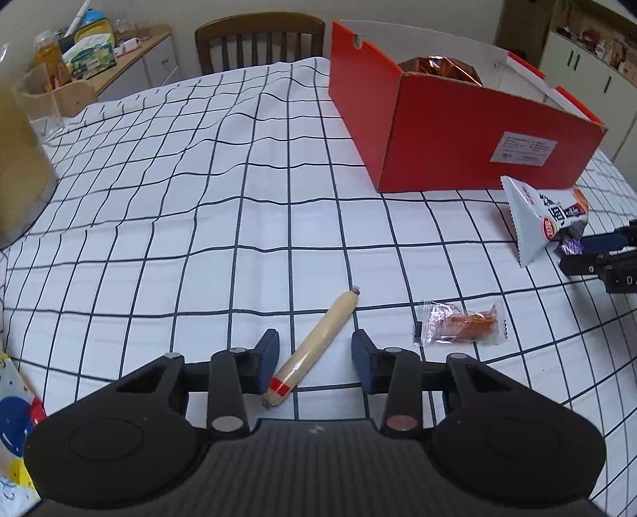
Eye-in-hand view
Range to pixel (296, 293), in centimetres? Approximately 18.6 centimetres.
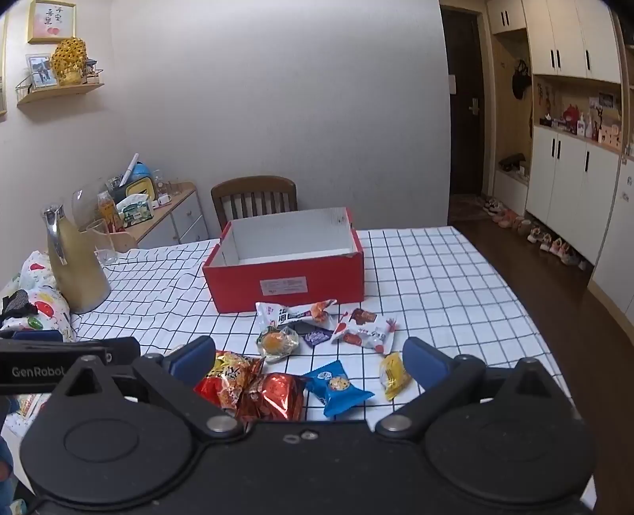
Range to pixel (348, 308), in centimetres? Approximately 52.8 centimetres.
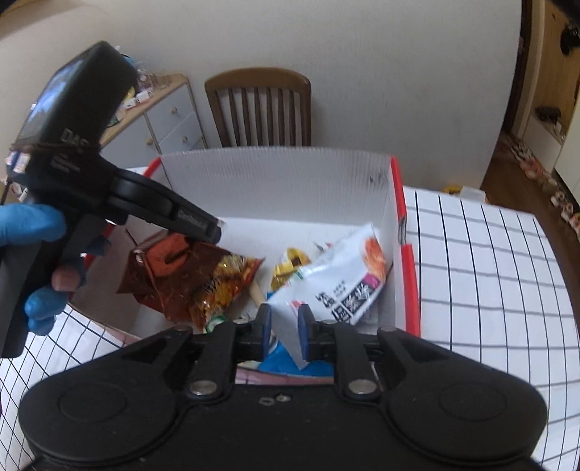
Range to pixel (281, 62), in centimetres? Approximately 81.0 centimetres.
